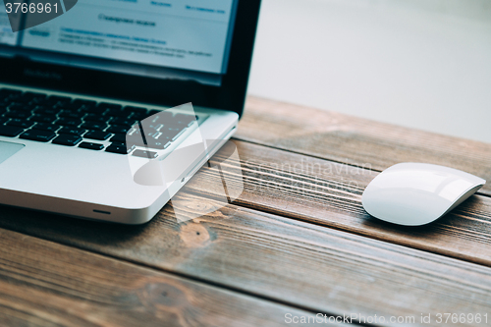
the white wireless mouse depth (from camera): 31.4 cm.
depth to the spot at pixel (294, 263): 28.9 cm.
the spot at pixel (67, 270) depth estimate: 27.6 cm.
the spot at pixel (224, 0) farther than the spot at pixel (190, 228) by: 10.0 cm.
